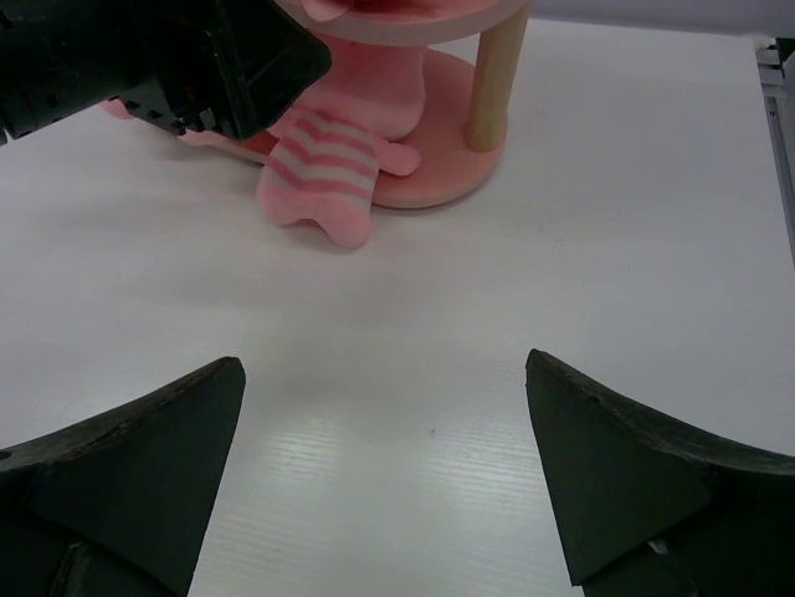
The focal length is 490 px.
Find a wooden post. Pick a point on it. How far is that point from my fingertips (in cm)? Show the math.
Where the fingertips would meet: at (382, 365), depth ≈ 14.9 cm
Wooden post: at (501, 42), depth ≈ 33.2 cm
Ahead = object depth - fingertip depth = 33.2 - 14.9 = 18.3 cm
Right of the fingertips ≈ 7.4 cm
Down from the fingertips ≈ -19.6 cm
Total distance = sqrt(ahead^2 + right^2 + down^2) = sqrt(18.3^2 + 7.4^2 + (-19.6)^2) = 27.8 cm
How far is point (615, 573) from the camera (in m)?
0.089
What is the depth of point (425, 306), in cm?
40.4
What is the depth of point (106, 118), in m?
0.490
